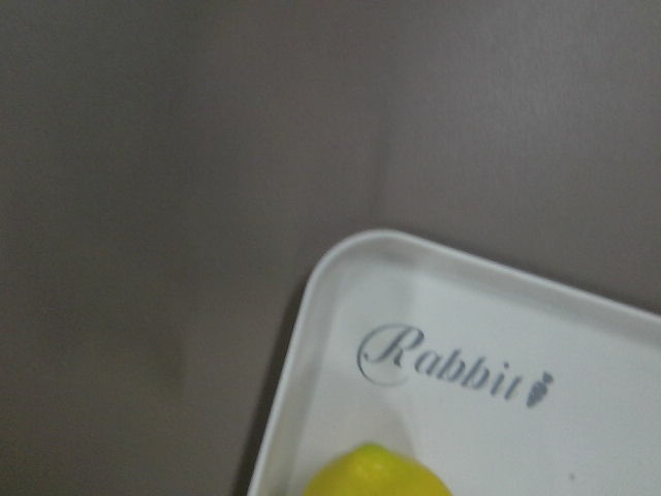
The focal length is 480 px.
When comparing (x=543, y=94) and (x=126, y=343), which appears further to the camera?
(x=543, y=94)

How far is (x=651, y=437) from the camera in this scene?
0.718 feet

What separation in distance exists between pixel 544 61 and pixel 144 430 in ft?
0.814

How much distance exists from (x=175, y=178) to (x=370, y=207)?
0.287ft

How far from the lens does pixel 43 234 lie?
8.11 inches

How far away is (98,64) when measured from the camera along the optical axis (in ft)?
0.698

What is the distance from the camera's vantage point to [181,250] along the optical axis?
8.26 inches

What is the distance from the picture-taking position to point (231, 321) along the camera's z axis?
0.687ft

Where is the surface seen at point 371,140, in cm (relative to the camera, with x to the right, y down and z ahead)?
(1.8, -5.1, 22.0)

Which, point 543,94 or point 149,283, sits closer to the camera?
point 149,283

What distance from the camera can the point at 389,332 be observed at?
0.213 metres

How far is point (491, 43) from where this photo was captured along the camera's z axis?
228 mm

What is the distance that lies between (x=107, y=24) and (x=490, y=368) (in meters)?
0.230

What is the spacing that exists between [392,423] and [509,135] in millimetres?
142

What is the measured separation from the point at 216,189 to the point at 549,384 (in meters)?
0.174

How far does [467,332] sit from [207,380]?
11.6 cm

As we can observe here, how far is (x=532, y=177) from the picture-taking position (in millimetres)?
225

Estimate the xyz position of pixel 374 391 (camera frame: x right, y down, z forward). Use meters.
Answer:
(0.019, 0.061, 0.210)

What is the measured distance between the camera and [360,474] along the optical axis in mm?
177

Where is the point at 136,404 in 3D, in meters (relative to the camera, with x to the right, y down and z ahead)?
(-0.082, 0.065, 0.204)
